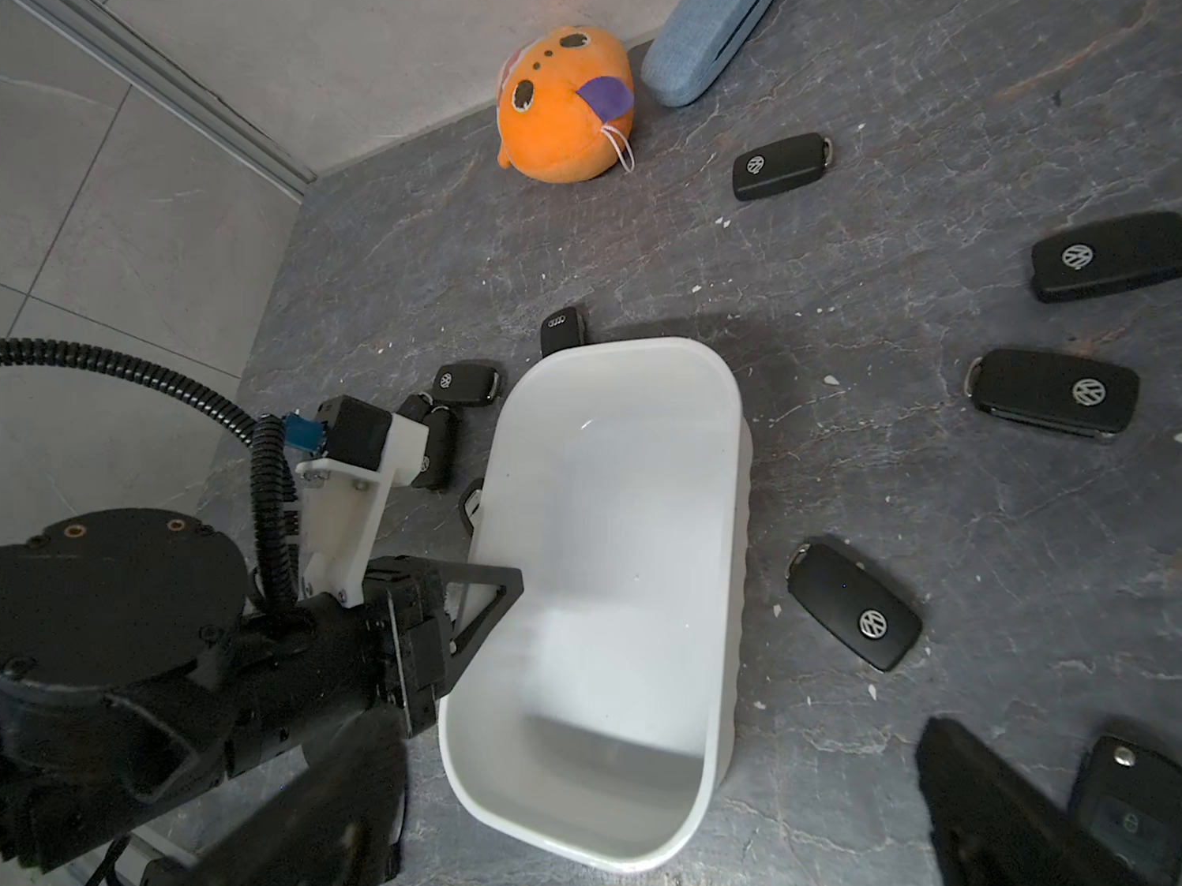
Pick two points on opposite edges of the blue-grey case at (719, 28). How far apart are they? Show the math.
Physical span ≈ 5.9 cm
Edges: (680, 2), (741, 44)
Span in the image = √((741 − 680)² + (44 − 2)²) = 74 px
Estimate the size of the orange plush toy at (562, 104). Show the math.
Physical span ≈ 10.8 cm
Edges: (497, 104), (632, 104)
Span in the image = 632 − 497 = 135 px
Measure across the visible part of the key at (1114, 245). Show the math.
Physical span ≈ 3.5 cm
Edges: (1109, 220), (1124, 290)
Span in the image = √((1124 − 1109)² + (290 − 220)²) = 72 px
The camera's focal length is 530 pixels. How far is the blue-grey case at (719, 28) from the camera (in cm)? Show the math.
Distance = focal length × physical span / span in the image = 530 × 5.9 / 74 = 42.3 cm
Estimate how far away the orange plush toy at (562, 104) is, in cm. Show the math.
Distance = focal length × physical span / span in the image = 530 × 10.8 / 135 = 42.4 cm
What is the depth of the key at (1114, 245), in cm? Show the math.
Distance = focal length × physical span / span in the image = 530 × 3.5 / 72 = 25.8 cm
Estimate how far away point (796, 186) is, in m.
0.372
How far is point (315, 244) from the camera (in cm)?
68.1
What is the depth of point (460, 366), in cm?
45.7
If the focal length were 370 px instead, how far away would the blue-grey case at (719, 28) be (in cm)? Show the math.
Distance = focal length × physical span / span in the image = 370 × 5.9 / 74 = 29.5 cm
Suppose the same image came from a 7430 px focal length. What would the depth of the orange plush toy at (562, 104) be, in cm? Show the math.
Distance = focal length × physical span / span in the image = 7430 × 10.8 / 135 = 594.4 cm
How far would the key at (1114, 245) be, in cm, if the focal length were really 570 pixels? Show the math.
Distance = focal length × physical span / span in the image = 570 × 3.5 / 72 = 27.7 cm
